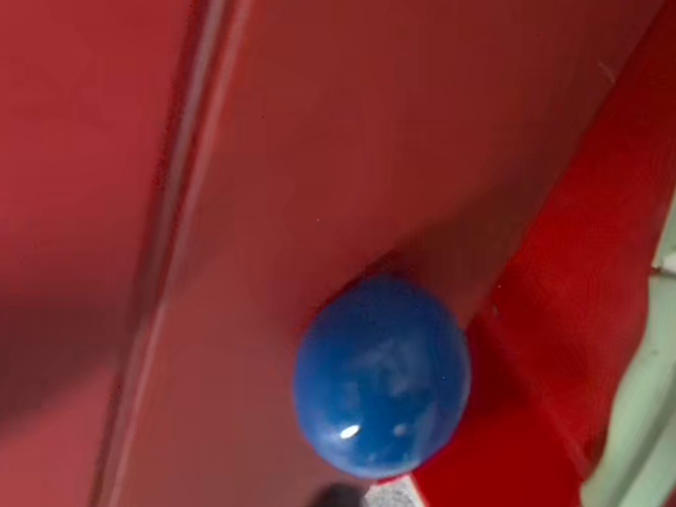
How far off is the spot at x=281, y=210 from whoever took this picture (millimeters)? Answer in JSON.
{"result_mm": 98}

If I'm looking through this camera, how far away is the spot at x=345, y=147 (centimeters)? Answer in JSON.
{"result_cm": 9}

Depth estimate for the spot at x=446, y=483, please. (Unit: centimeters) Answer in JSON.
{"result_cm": 22}

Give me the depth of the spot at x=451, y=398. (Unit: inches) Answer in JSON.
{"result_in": 5}

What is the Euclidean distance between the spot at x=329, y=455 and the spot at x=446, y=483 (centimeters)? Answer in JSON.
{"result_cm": 11}

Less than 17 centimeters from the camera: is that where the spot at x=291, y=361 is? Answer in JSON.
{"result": true}

